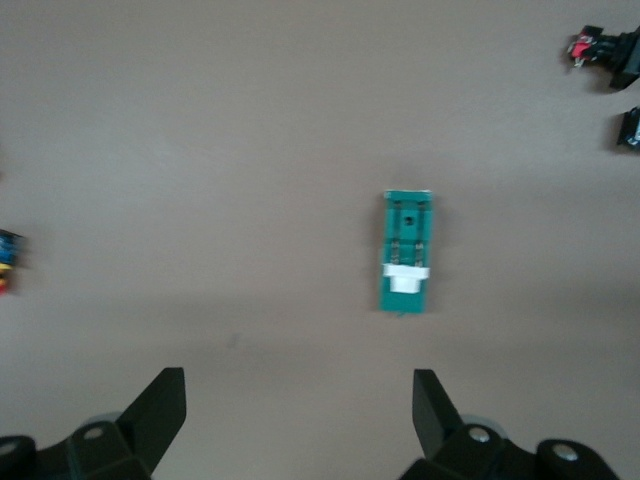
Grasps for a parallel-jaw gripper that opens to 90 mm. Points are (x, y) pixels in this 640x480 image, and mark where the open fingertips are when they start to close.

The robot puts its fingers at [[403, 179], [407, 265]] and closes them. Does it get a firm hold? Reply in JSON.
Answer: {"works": false, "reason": "finger_hits_object"}

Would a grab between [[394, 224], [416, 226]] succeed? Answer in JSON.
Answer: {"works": false, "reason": "too_narrow"}

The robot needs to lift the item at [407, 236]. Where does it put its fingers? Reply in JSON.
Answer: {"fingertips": [[372, 250], [435, 253]]}

